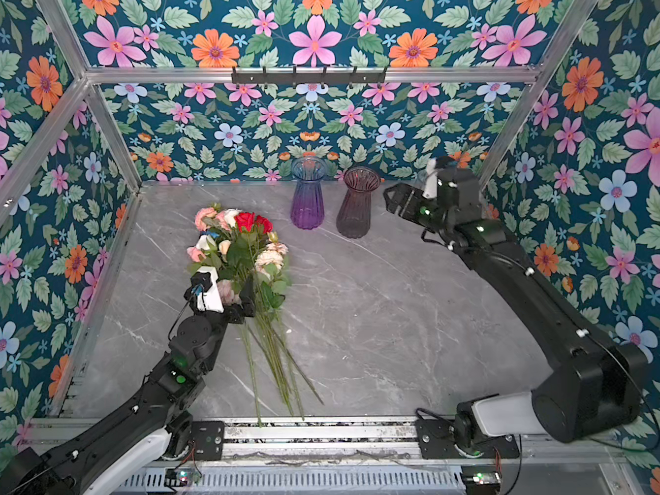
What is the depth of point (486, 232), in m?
0.567
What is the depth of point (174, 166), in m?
1.210
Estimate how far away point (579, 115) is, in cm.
84.4
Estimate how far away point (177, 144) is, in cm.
113.6
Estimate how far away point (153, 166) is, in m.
1.211
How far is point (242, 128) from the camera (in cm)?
109.7
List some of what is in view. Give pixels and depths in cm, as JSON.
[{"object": "purple blue glass vase", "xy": [307, 199], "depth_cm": 99.8}]
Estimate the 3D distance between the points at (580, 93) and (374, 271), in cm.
64.6
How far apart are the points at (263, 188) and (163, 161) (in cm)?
34.2
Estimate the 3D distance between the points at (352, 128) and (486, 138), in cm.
42.5
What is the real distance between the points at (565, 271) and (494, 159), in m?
0.411
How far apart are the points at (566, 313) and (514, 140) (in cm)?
78.8
